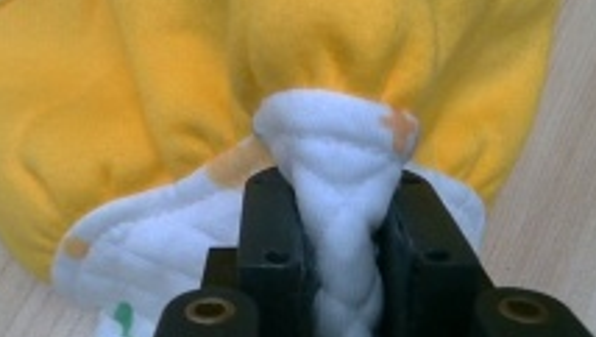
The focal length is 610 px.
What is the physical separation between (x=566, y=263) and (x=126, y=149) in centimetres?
12.9

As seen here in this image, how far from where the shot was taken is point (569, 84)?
0.194m

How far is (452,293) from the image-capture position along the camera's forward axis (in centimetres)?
7.8

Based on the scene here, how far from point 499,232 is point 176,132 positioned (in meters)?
0.106

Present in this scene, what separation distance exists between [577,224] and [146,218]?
12.9cm

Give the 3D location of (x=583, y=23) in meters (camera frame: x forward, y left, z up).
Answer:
(0.200, -0.092, 0.047)

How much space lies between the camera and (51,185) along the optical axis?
134 mm

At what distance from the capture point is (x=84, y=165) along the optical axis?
5.18 inches

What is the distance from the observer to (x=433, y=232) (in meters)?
0.083

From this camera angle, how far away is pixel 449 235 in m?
0.083

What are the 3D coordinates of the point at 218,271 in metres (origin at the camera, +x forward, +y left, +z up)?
(0.087, 0.012, -0.015)

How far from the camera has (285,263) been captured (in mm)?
78

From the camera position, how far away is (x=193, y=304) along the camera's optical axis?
2.85 inches

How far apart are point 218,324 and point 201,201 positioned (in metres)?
0.050

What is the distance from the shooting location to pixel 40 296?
0.541ft

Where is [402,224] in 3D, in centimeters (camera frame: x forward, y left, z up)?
(8.6, -1.5, -0.8)
